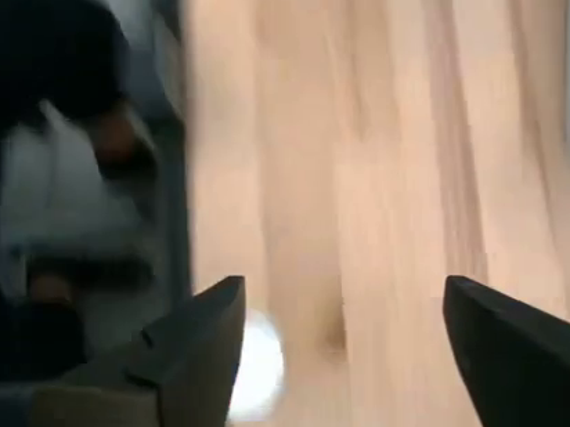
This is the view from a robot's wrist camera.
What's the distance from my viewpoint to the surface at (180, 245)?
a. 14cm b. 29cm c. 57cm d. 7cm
b
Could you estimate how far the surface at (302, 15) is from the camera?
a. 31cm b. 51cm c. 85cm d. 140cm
a
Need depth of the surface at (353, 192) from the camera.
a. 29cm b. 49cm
a
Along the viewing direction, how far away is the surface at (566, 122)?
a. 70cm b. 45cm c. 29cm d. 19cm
c
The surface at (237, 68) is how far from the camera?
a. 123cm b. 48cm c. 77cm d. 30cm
d
